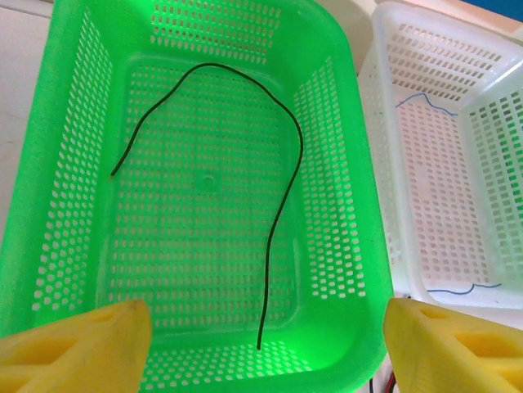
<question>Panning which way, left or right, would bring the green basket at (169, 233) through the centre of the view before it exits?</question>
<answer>left</answer>
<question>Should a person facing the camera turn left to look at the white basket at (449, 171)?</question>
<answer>yes</answer>
